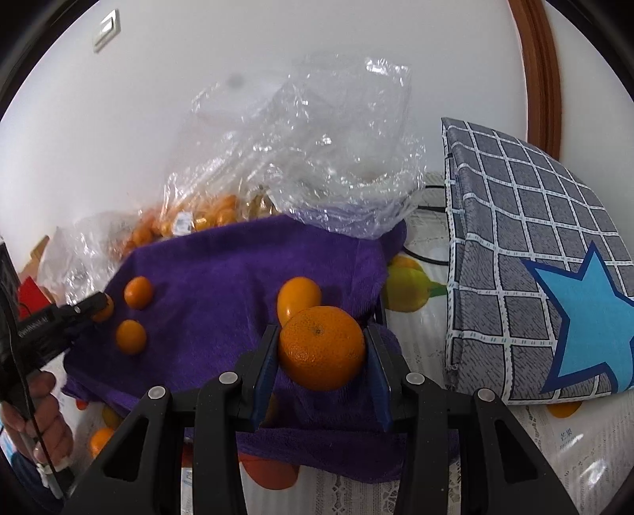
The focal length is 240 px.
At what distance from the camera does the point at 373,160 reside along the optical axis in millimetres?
216

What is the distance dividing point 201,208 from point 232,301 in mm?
188

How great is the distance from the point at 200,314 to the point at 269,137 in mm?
234

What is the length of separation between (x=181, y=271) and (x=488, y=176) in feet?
1.202

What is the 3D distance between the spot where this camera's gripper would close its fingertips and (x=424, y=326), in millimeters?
81

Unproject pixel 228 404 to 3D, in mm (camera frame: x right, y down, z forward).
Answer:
(-29, 42, 65)

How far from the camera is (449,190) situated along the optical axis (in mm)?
217

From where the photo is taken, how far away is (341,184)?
0.241 meters

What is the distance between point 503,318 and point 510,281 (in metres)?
0.040

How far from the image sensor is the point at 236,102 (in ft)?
1.020

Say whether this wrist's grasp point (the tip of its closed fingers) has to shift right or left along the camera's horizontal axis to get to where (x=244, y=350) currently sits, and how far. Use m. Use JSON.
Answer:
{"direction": "left", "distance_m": 0.059}

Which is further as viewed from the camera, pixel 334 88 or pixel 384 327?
pixel 334 88

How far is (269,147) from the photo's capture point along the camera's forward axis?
285 mm

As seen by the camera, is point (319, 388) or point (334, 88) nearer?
point (319, 388)

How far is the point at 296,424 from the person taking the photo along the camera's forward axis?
0.121m

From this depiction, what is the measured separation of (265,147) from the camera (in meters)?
0.291

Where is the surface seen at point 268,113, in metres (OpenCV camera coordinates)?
(-0.075, -0.224, 0.292)

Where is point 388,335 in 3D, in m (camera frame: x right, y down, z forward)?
(0.036, 0.035, 0.124)

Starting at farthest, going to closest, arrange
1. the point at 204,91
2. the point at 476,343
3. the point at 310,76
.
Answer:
the point at 204,91
the point at 310,76
the point at 476,343

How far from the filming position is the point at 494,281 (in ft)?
0.497

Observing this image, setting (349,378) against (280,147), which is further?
(280,147)

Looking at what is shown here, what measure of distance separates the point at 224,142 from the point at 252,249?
7.83 inches

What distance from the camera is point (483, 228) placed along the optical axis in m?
0.165

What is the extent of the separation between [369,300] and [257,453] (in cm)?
11.8

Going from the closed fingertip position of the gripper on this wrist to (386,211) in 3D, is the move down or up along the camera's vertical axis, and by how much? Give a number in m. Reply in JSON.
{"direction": "up", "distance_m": 0.086}

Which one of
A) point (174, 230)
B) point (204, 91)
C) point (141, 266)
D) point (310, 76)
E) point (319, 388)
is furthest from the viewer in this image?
point (174, 230)

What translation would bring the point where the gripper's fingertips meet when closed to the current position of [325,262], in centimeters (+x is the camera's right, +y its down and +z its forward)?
(0.2, -4.4, 9.2)
